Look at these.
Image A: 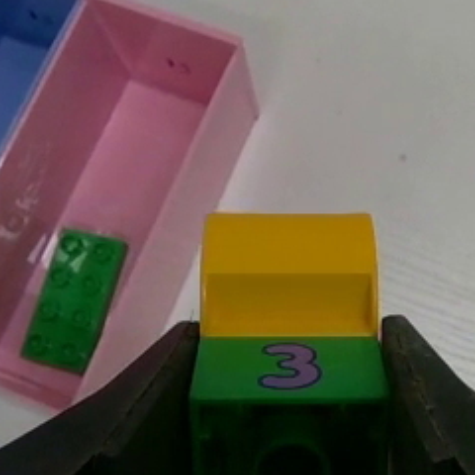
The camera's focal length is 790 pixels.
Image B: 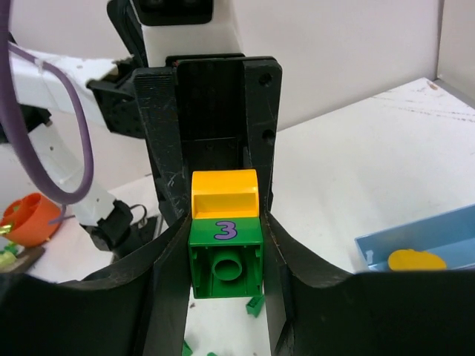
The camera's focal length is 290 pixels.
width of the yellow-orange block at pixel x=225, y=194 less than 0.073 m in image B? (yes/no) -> yes
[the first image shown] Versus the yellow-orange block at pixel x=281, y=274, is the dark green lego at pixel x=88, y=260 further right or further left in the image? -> left
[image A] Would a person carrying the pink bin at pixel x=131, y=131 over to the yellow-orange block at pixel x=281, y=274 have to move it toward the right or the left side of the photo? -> right
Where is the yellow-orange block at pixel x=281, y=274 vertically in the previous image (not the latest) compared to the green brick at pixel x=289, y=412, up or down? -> up
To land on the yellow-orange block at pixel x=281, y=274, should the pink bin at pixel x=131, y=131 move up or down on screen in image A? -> down
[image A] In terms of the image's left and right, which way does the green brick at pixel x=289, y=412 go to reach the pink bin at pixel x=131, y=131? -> left
